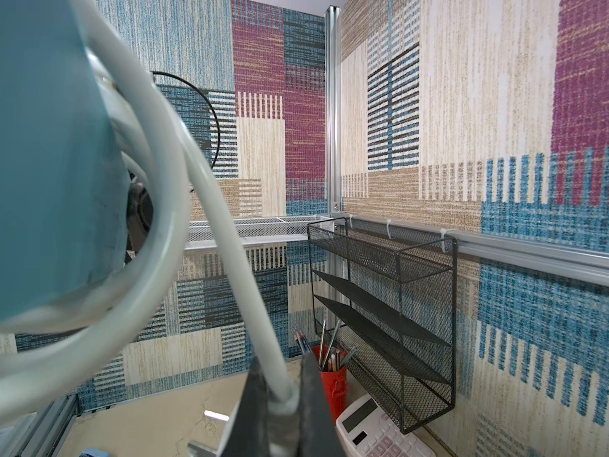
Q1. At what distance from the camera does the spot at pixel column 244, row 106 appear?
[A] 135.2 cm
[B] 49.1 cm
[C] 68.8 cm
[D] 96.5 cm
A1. C

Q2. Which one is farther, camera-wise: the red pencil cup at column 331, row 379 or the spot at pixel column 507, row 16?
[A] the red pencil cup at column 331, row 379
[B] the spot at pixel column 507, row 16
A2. A

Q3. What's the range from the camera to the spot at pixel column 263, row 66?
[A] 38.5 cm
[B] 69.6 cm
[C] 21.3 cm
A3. B

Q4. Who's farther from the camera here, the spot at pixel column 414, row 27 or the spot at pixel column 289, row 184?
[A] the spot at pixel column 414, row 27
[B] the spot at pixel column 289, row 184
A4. B

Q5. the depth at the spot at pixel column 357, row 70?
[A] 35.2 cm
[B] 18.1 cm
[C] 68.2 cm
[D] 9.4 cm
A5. C

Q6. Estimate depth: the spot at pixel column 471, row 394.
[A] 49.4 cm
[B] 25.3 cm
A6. A

